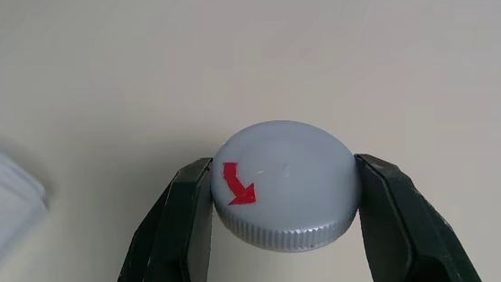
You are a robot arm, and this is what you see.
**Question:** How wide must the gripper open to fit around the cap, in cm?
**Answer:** 4.8 centimeters.

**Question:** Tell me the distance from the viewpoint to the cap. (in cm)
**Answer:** 11.1 centimeters.

